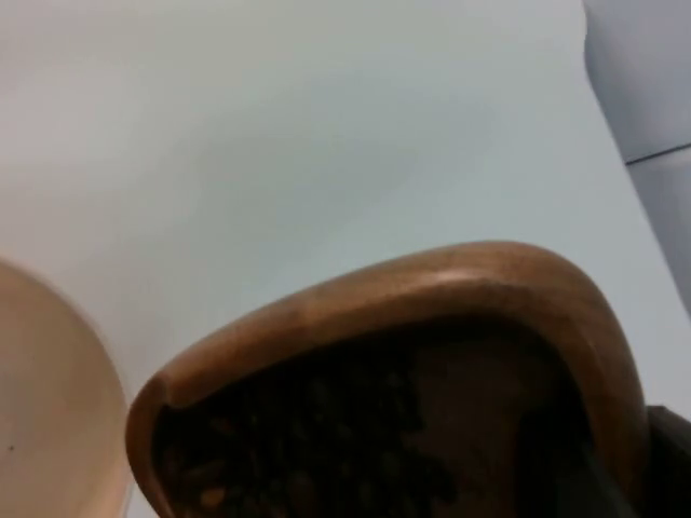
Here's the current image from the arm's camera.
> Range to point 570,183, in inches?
I'd say 20.3 inches.
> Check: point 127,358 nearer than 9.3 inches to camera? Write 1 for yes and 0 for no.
0
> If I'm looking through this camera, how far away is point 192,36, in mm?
Point 192,36 sits about 392 millimeters away.
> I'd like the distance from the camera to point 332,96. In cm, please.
Roughly 43.0 centimeters from the viewpoint.
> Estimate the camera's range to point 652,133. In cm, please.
Somewhere near 53.5 centimeters.
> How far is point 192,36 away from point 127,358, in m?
The distance is about 0.192 meters.
